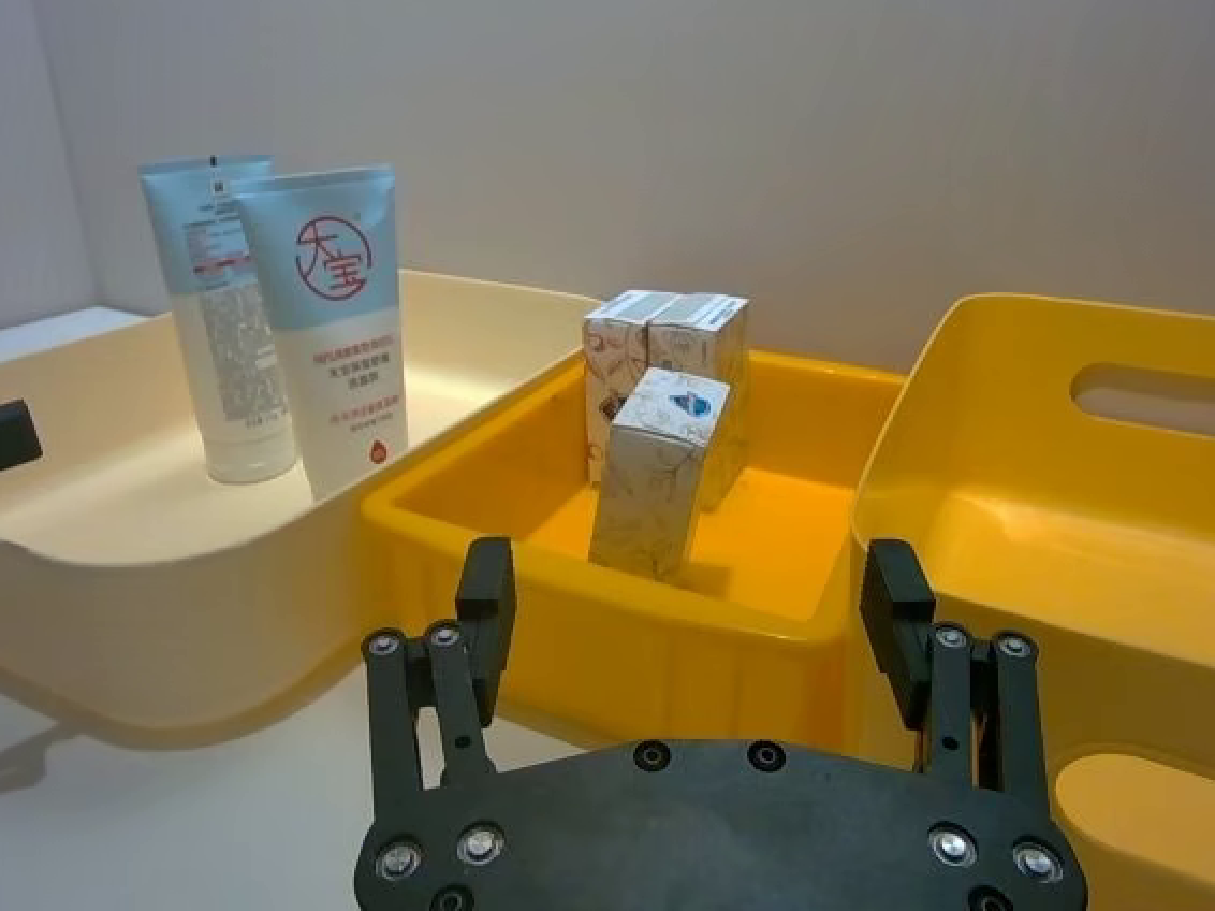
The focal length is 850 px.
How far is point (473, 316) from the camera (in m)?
0.587
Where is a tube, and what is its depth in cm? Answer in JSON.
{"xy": [202, 254], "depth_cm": 42.3}
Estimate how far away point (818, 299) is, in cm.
48.1
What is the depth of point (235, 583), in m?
0.276
